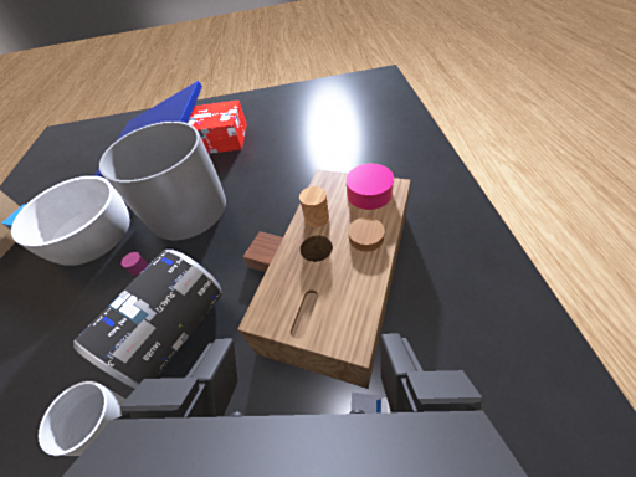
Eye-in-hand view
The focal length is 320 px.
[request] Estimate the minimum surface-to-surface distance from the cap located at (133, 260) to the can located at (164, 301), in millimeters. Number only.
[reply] 58
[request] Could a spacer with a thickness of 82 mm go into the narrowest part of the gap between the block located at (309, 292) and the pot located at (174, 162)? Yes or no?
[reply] Yes.
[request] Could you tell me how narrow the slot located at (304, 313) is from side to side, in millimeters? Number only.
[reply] 12
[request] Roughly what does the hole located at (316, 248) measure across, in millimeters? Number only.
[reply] 32
